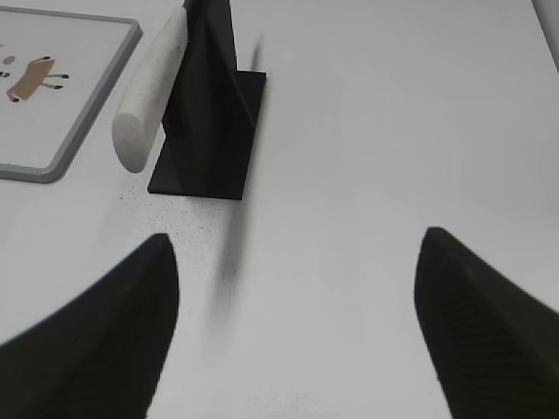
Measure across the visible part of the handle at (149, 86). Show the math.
Actual size ≈ 2.5 cm
Edges: (129, 80), (170, 94)
Size in pixels = √((170 − 129)² + (94 − 80)²) = 43 px
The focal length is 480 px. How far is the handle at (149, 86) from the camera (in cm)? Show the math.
Distance = focal length × actual size / size in pixels = 480 × 2.5 / 43 = 27.9 cm
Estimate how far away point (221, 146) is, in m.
0.430
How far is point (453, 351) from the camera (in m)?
0.100
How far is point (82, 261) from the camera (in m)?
0.361
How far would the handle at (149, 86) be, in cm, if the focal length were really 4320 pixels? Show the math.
Distance = focal length × actual size / size in pixels = 4320 × 2.5 / 43 = 251.2 cm
